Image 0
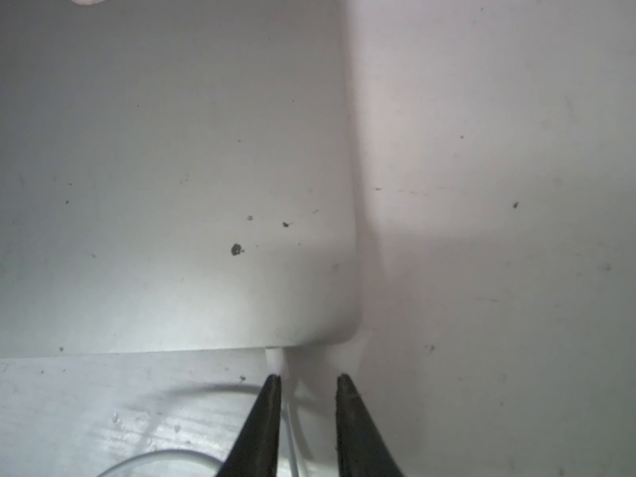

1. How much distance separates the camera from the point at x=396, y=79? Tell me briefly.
Looks like 11.9 cm.
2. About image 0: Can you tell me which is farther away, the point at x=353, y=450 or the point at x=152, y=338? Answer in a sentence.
The farther one is the point at x=152, y=338.
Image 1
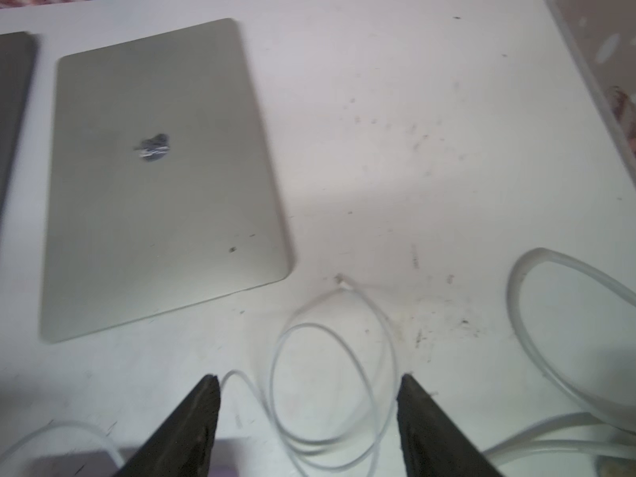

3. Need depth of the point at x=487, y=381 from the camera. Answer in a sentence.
I'd estimate 21.9 cm.
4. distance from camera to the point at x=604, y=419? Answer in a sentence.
It's about 21.0 cm away.
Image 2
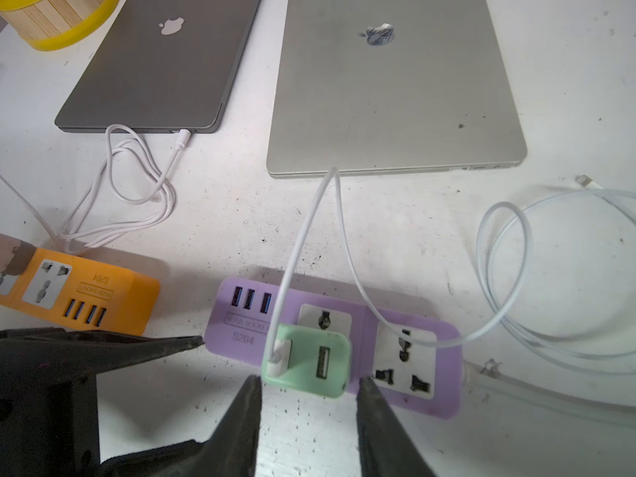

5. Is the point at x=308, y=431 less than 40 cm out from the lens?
Yes.
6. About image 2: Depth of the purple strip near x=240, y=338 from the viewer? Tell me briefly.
17.4 cm, roughly.
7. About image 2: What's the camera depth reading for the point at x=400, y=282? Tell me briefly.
20.6 cm from the camera.
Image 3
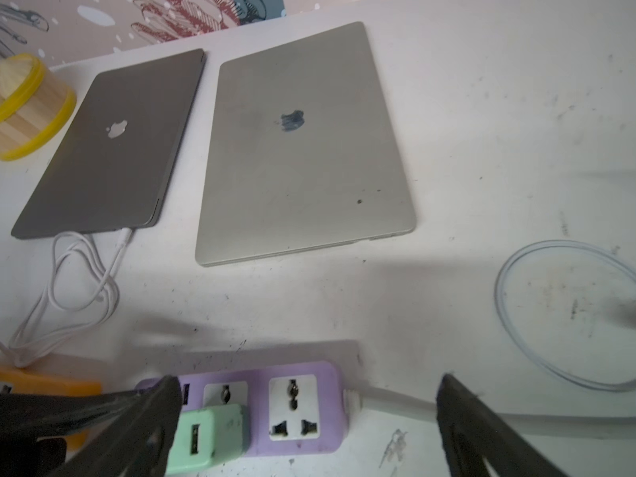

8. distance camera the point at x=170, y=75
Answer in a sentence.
It's 40.7 cm away.
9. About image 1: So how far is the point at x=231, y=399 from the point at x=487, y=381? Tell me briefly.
About 20.3 cm.
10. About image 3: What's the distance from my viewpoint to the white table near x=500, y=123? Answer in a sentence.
That's 27.6 cm.
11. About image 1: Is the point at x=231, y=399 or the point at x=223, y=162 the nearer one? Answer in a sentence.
The point at x=231, y=399 is nearer the lens.
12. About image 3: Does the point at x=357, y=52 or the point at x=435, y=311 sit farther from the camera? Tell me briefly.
The point at x=357, y=52.
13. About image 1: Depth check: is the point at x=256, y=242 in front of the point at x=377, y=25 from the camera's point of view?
Yes.
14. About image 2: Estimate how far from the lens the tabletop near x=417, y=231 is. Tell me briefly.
Around 21.8 cm.
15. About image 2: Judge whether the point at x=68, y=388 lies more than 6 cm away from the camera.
Yes.
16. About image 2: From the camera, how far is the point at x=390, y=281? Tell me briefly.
Estimated at 20.7 cm.
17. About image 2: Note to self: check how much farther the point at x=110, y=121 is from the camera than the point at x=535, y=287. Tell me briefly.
Roughly 9.8 cm.
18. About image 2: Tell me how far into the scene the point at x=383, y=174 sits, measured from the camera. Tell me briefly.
24.0 cm from the camera.
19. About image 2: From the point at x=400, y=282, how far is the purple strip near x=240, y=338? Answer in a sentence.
I'd say 12.2 cm.
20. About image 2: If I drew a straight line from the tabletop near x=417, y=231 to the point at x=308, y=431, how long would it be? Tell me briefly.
Close to 15.7 cm.
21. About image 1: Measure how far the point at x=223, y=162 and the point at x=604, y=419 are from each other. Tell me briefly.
Straight line: 36.5 cm.
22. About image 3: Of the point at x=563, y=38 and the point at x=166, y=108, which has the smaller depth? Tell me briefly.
The point at x=563, y=38.
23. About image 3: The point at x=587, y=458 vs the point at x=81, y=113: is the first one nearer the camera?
Yes.
